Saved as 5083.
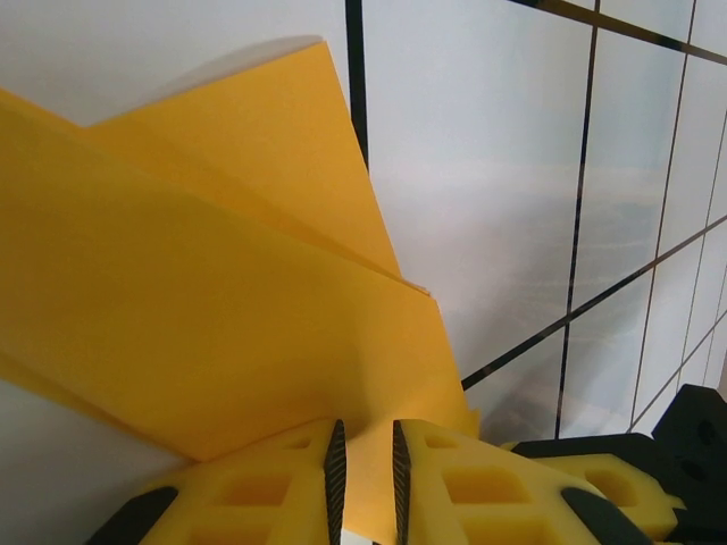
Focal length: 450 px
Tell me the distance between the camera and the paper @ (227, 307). 7.0 cm.
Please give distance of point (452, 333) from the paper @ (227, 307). 6.6 cm.
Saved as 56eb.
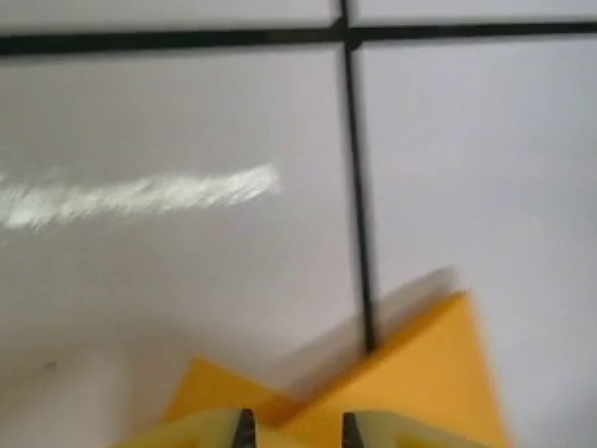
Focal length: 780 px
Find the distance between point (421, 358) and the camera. 14.0 cm.
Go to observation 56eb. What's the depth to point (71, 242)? 10.5 cm.
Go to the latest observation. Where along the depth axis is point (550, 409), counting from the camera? 16.8 cm.
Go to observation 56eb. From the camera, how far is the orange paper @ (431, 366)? 14.2 cm.
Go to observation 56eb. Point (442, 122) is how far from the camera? 14.3 cm.
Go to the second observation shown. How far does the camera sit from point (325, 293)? 13.0 cm.
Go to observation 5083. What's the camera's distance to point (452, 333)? 11.8 cm.
